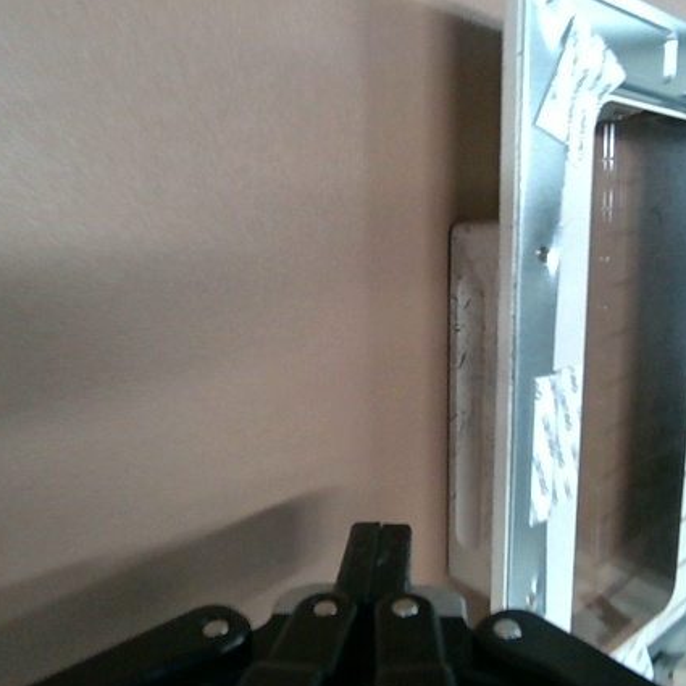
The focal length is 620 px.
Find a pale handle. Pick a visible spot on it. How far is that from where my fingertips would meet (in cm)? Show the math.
Where the fingertips would meet: pixel (389, 549), depth ≈ 15.5 cm
Pale handle: pixel (470, 415), depth ≈ 22.7 cm
Forward = object depth − fingertip depth = 22.7 − 15.5 = 7.2 cm
Right of the fingertips ≈ 2.5 cm
Down from the fingertips ≈ -2.4 cm
Straight-line distance = √(forward² + right² + down²) = √(7.2² + 2.5² + (-2.4)²) = 8.0 cm
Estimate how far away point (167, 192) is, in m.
0.147
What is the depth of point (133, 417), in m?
0.148
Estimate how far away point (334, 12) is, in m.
0.174
